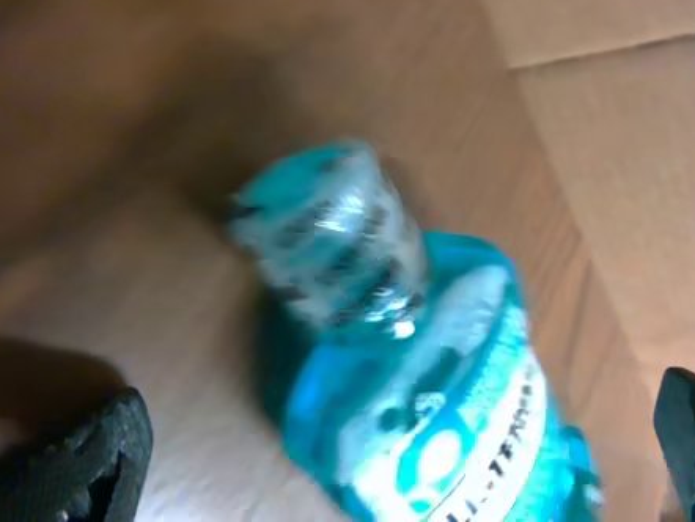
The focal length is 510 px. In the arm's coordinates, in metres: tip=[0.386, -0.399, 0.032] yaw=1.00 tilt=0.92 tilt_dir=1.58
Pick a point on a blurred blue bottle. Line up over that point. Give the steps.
Blurred blue bottle: pixel (406, 381)
Where the gripper would land: (350, 413)
Error right in the image ≈ 0.010 m
Error up in the image ≈ 0.005 m
Image right, in the arm's axes = (cos(yaw), sin(yaw)) = (cos(1.00), sin(1.00)) = (0.540, 0.841)
Image up, in the arm's axes = (-sin(yaw), cos(yaw)) = (-0.841, 0.540)
Move = error right × image right + error up × image up = 0.010 × (0.540, 0.841) + 0.005 × (-0.841, 0.540) = (0.001, 0.011) m
New position = tip + move = (0.386, -0.399) + (0.001, 0.011) = (0.387, -0.388) m
Length of the move = √(0.001² + 0.011²) = 0.011 m
Lined up already (within 0.02 m)? 0.011 < 0.02, so yes
